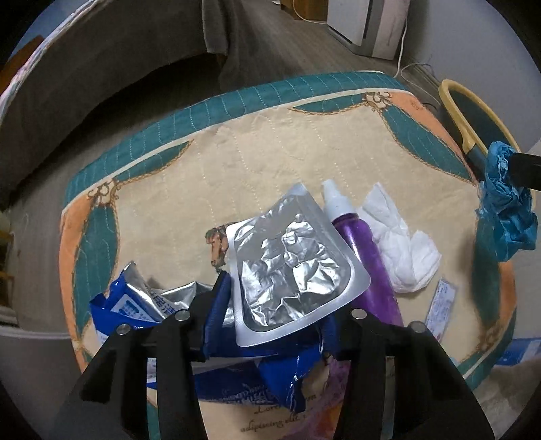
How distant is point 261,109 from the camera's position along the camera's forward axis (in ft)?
0.61

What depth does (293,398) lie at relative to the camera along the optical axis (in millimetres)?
85

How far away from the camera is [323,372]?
117mm

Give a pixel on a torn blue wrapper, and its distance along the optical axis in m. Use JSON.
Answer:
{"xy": [135, 305], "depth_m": 0.094}

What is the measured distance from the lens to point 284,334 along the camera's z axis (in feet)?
0.28

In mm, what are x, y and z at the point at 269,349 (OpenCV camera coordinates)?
(-1, 66, 95)

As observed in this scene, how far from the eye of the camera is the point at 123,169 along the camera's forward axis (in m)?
0.17

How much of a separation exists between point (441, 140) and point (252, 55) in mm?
682

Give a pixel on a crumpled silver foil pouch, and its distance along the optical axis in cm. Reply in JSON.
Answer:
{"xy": [291, 261], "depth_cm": 10.0}

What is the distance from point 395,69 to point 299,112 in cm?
90.6

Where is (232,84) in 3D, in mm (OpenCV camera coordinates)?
(-119, -424, 526)

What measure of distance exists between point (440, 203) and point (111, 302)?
0.892 ft

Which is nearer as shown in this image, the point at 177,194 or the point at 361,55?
the point at 177,194

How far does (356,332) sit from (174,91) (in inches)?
32.02

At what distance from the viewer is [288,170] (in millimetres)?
171

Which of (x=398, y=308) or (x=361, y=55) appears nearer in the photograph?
(x=398, y=308)

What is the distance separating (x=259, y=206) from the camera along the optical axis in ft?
0.53

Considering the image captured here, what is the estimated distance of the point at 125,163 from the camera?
0.17m

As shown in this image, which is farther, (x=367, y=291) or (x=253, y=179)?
(x=253, y=179)
